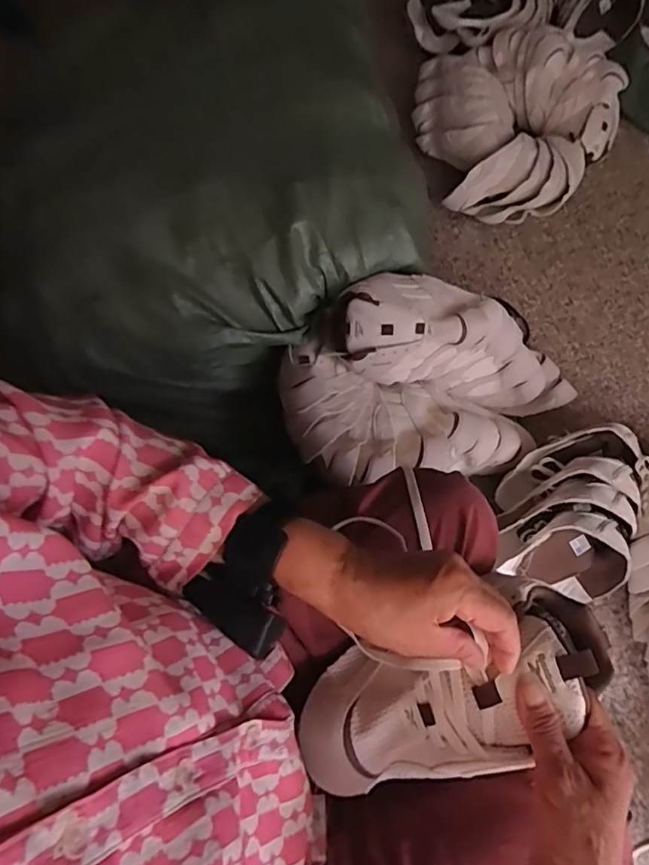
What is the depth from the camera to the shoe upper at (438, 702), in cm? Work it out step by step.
Edges: (307, 770), (601, 630)
True size across the view ≈ 24.2 cm
Size in pixels = √((601 − 307)² + (770 − 630)²) = 326 px
Focal length ≈ 530 px
Distance = focal length × true size / size in pixels = 530 × 24.2 / 326 = 39.3 cm
